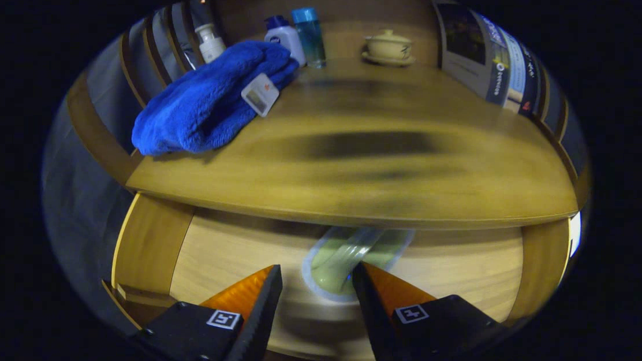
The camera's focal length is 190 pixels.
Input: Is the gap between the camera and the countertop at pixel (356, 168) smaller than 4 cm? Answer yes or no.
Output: No.
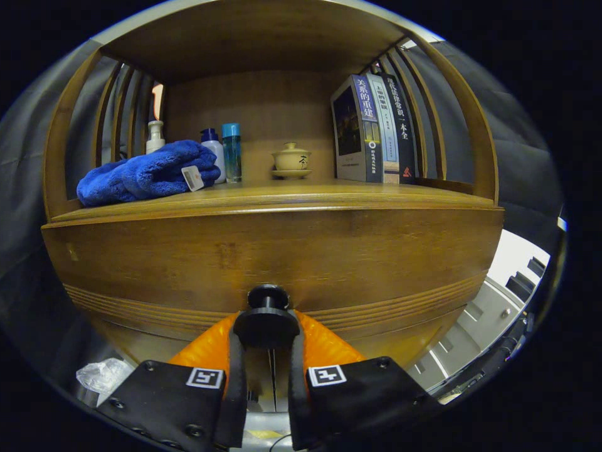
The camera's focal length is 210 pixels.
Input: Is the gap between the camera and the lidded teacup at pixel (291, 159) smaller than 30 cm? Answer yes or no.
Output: No.
